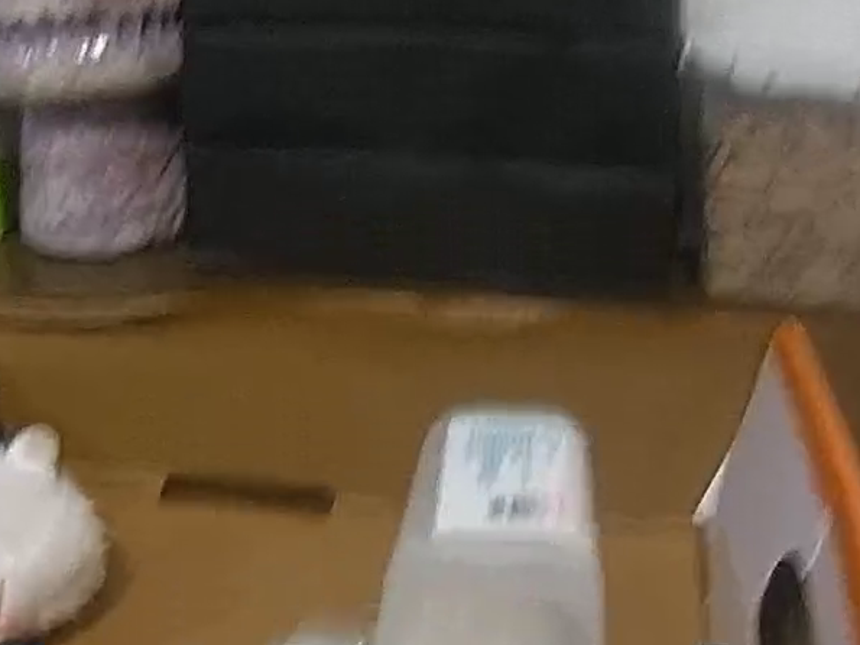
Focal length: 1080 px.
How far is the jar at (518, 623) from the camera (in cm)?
21.3
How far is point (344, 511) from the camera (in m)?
0.346
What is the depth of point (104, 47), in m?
0.551
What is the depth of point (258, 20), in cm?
52.7
